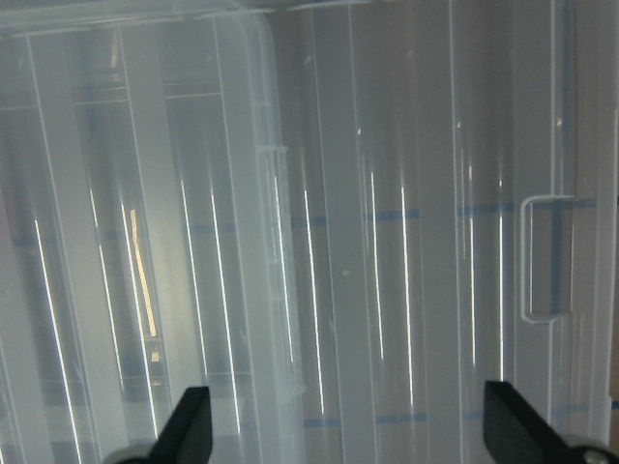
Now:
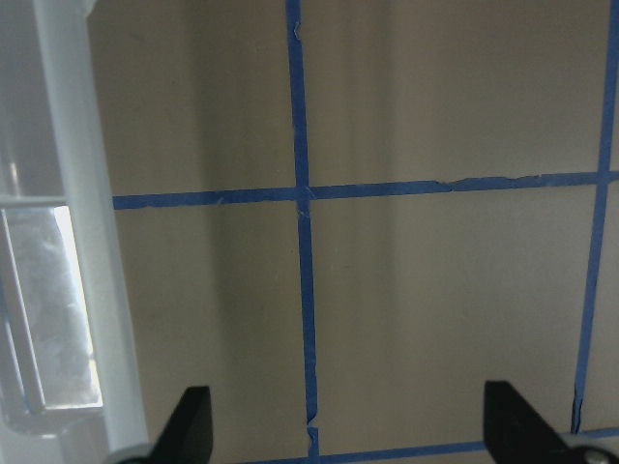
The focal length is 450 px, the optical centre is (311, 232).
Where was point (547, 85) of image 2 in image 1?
out of view
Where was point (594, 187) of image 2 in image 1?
out of view
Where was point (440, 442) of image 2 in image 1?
out of view
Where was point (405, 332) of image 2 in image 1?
out of view
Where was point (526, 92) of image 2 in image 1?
out of view
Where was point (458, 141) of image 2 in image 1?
out of view
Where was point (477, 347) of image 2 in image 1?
out of view
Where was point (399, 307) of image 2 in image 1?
out of view
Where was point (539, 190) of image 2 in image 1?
out of view
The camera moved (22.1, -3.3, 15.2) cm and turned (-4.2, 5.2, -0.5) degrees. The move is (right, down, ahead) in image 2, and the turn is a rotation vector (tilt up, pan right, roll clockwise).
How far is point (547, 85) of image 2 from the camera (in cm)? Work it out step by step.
In image 1: out of view, so can't triangulate
Depth by eye ~ 33.3 cm
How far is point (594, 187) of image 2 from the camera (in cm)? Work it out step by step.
In image 1: out of view, so can't triangulate
Depth by eye ~ 35.5 cm
